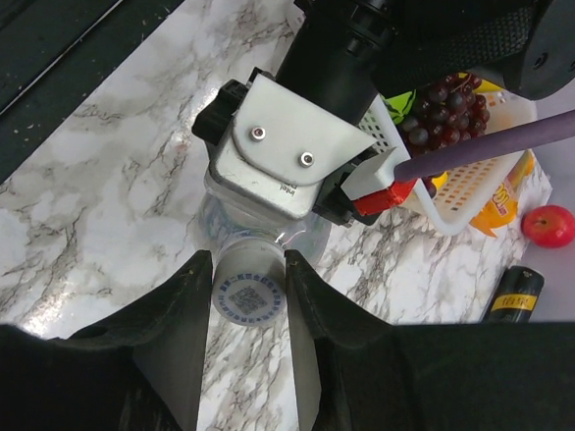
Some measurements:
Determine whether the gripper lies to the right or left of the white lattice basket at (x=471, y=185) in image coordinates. Left
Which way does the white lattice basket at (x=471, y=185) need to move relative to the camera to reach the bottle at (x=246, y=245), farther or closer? Closer
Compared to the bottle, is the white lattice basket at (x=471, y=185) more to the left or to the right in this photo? Right
